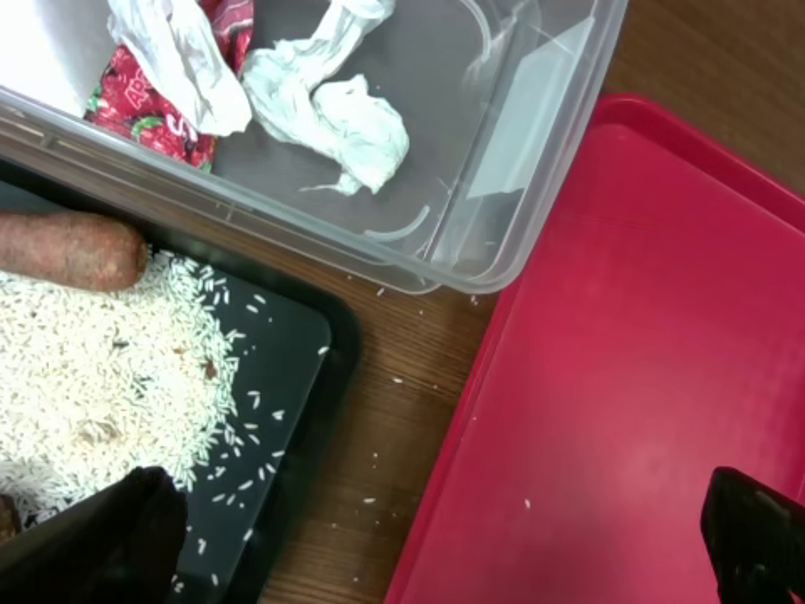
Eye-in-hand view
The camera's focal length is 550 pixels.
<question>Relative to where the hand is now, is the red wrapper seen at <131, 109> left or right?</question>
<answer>left</answer>
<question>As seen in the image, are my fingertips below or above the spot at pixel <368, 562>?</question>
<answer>above</answer>
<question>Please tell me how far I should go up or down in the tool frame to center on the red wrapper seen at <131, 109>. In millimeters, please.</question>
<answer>43 millimetres up</answer>
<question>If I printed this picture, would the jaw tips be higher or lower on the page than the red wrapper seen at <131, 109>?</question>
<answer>lower</answer>
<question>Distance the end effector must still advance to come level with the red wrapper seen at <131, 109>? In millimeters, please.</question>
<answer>187 millimetres</answer>
